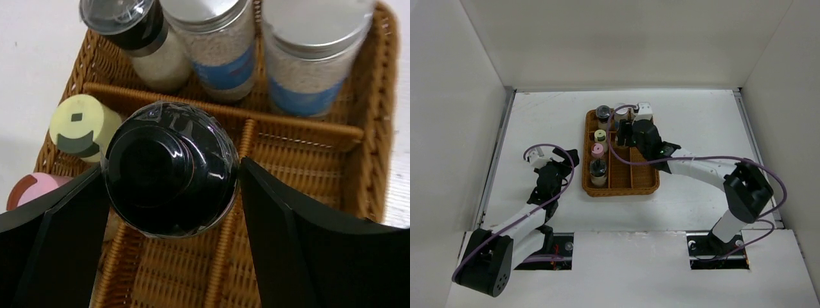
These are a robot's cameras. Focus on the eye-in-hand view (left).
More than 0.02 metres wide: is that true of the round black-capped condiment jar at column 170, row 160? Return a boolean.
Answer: True
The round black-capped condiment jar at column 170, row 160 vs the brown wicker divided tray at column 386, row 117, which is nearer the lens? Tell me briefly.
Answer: The round black-capped condiment jar is closest.
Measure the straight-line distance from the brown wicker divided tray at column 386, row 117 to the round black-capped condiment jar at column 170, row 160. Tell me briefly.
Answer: About 0.196 metres, straight-line.
